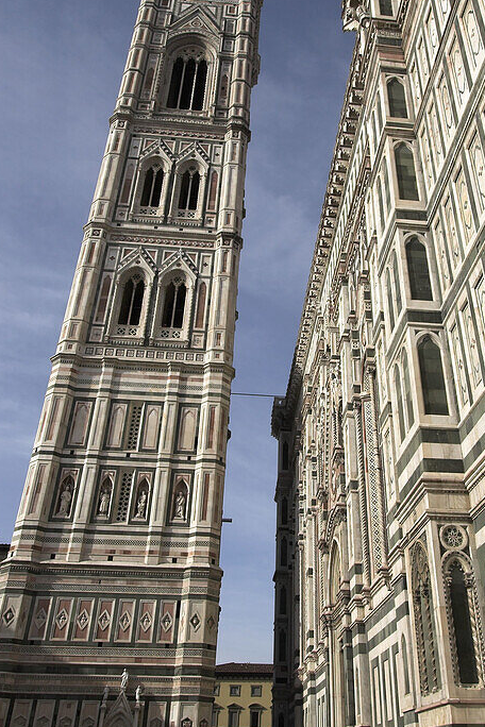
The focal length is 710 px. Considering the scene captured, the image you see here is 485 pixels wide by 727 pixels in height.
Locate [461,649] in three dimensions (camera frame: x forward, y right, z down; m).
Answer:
(8.74, 2.71, 3.54)

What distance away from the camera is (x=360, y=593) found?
1604 cm

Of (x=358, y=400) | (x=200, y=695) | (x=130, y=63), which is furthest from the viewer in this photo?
(x=130, y=63)

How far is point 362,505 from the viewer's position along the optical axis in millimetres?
16142

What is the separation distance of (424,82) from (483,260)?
5.29m

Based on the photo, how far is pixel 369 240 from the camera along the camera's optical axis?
667 inches

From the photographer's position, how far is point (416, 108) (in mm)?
13921

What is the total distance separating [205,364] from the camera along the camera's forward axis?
30.5 metres

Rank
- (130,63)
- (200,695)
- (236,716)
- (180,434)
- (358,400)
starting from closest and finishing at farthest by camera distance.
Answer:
1. (358,400)
2. (200,695)
3. (180,434)
4. (130,63)
5. (236,716)

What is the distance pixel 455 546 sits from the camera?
9.38 metres

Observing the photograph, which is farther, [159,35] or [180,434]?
[159,35]

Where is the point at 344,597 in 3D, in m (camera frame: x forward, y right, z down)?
(18.32, 2.62, 6.01)

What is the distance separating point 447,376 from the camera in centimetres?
1106

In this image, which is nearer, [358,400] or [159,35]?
[358,400]

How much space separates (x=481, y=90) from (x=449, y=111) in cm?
165

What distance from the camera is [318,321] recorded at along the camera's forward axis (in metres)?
28.4

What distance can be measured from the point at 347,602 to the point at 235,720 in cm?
4886

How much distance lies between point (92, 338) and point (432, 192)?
68.6ft

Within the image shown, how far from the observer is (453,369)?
35.8 feet

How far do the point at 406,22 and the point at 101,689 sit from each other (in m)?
22.0

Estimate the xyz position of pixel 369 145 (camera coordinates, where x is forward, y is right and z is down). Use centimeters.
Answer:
(1674, 306, -526)

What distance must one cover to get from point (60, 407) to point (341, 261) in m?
13.4

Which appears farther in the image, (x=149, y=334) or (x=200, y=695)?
(x=149, y=334)
